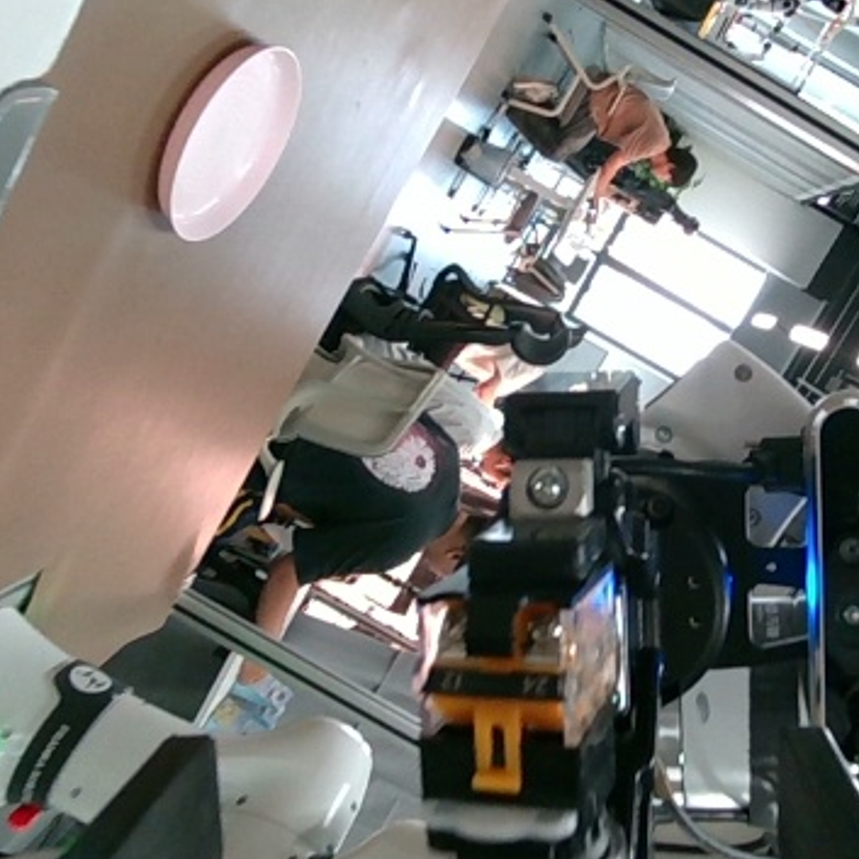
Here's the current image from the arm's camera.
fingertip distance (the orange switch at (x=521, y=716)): 0.6 cm
